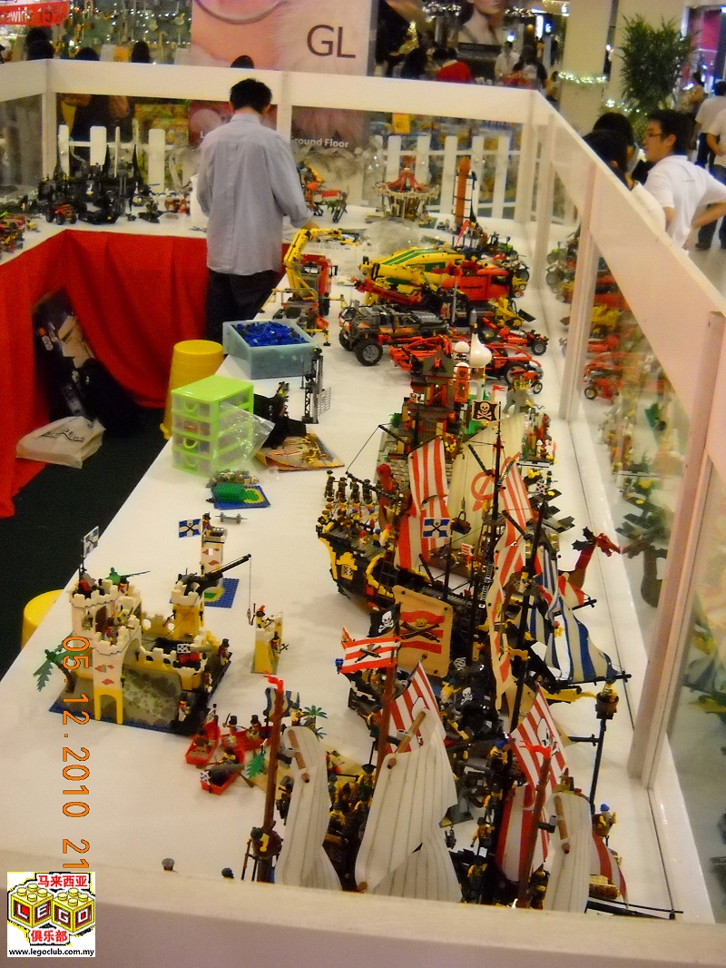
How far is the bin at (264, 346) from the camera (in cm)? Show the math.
Edge pixels: (224, 351), (316, 346)
Physical size ≈ 31.8 cm
Size in pixels = √((316 − 224)² + (351 − 346)²) = 92 px
Focal length ≈ 1150 px
Depth = focal length × physical size / size in pixels = 1150 × 31.8 / 92 = 397.5 cm
